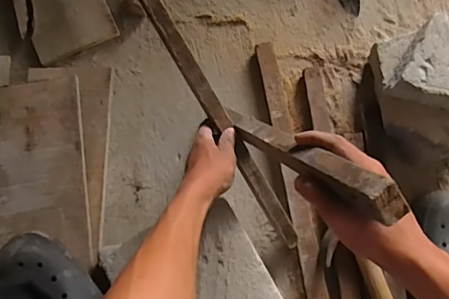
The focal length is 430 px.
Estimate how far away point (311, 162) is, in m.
0.460
